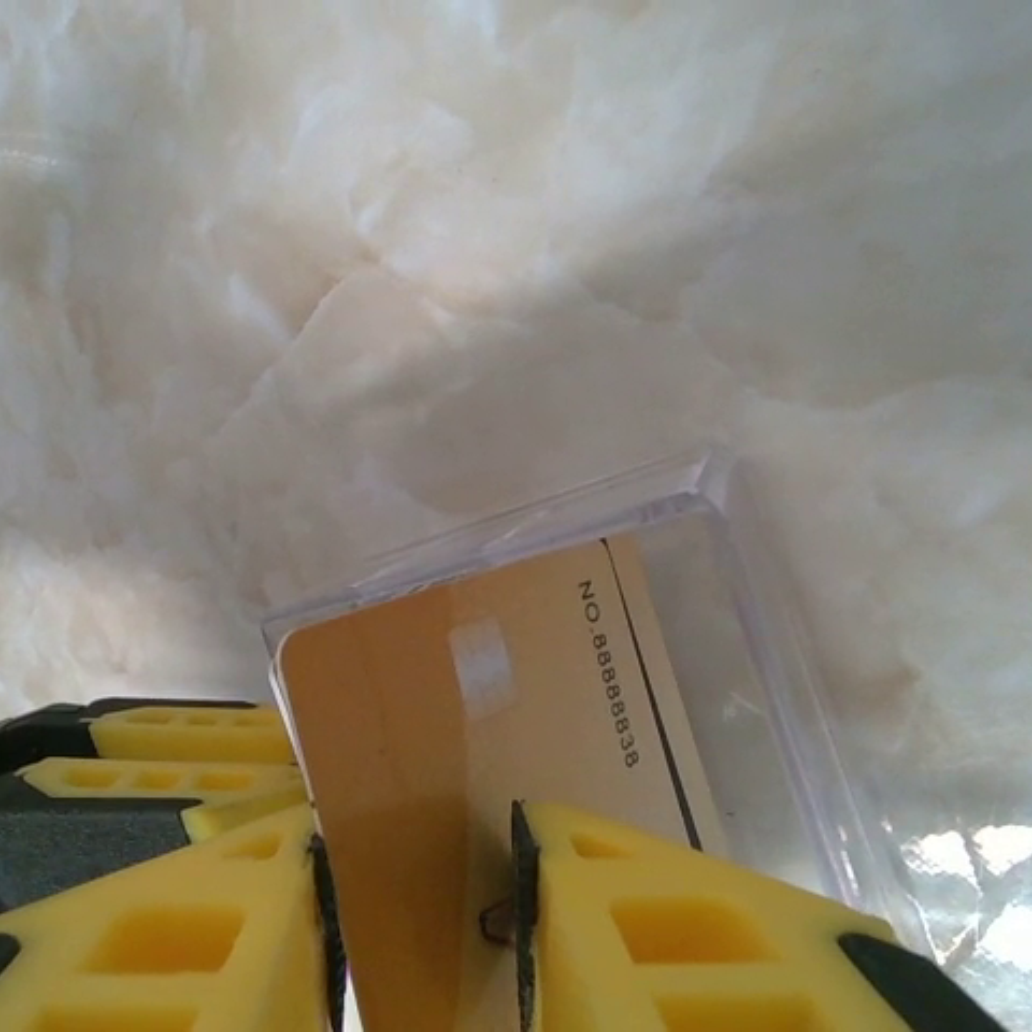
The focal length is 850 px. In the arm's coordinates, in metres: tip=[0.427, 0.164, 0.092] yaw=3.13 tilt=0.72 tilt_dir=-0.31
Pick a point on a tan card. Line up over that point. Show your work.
Tan card: pixel (469, 710)
Going straight down, the gripper lands at: (431, 844)
Gap right in the picture ≈ 0.000 m
Gap up in the picture ≈ 0.014 m
Picture right, in the arm's axes = (cos(yaw), sin(yaw)) = (cos(3.13), sin(3.13)) = (-1.000, 0.012)
Picture up, in the arm's axes = (-sin(yaw), cos(yaw)) = (-0.012, -1.000)
Move = gap right · picture right + gap up · picture up = 0.000 · (-1.000, 0.012) + 0.014 · (-0.012, -1.000) = (0.000, -0.014) m
Target = tip + move = (0.427, 0.164) + (0.000, -0.014) = (0.427, 0.150) m
Distance to move = √(0.000² + (-0.014)²) = 0.014 m
Lined up to begin with (within 0.02 m)? 0.014 < 0.02, so yes
